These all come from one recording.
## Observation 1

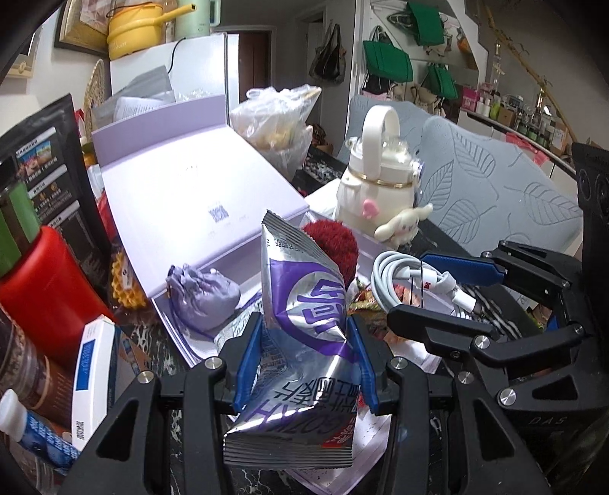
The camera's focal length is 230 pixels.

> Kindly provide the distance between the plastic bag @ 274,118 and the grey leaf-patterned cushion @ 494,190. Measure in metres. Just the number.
0.471
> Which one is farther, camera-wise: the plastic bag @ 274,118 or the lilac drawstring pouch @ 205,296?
plastic bag
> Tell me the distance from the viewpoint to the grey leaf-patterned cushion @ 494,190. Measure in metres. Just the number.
0.364
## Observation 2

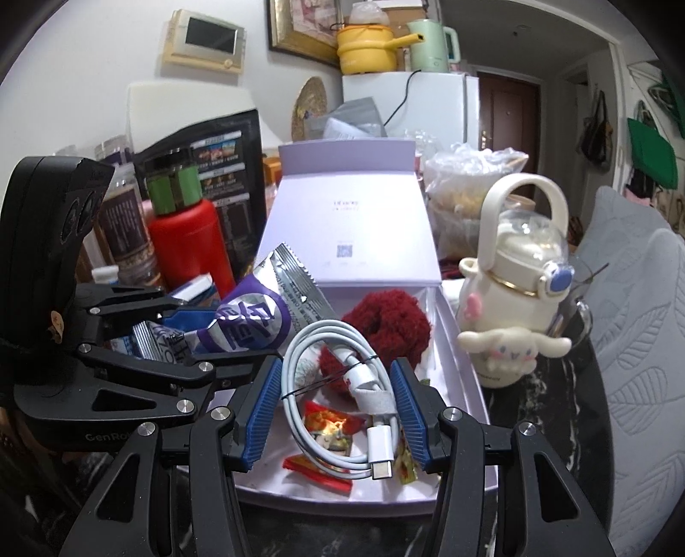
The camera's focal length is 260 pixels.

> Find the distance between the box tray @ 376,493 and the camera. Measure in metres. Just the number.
0.157
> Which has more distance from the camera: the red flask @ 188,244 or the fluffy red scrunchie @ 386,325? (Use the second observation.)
red flask
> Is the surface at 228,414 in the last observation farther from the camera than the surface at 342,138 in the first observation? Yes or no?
no
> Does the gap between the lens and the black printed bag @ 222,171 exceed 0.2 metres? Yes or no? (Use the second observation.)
yes
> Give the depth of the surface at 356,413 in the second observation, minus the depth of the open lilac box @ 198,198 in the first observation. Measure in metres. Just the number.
-0.043
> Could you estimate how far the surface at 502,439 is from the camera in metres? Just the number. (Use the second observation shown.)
0.063
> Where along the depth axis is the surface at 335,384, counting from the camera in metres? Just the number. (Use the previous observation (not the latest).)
0.070
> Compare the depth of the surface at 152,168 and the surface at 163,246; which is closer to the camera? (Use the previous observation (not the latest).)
surface at 163,246
